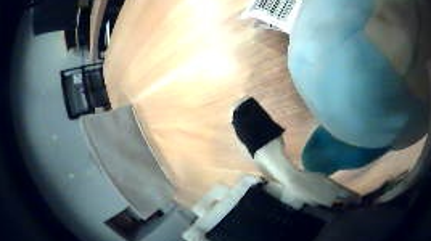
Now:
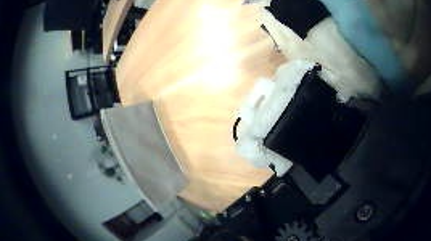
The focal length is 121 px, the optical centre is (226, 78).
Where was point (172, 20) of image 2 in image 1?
[143, 11]
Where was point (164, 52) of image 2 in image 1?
[137, 51]
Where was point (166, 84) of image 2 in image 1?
[142, 89]
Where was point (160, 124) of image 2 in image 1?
[142, 132]
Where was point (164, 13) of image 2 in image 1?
[137, 5]
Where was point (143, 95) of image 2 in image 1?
[126, 99]
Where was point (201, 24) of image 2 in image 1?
[171, 14]
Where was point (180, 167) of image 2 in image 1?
[167, 177]
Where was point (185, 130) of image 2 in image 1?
[166, 142]
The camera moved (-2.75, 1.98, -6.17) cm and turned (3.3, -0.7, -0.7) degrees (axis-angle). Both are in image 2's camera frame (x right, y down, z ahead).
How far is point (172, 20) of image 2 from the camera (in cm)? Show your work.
In image 1: (143, 11)
Lens distortion: too large to triangulate
Estimated depth ≈ 25.5 cm
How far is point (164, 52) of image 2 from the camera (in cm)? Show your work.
In image 1: (137, 51)
Lens distortion: too large to triangulate
Estimated depth ≈ 28.3 cm
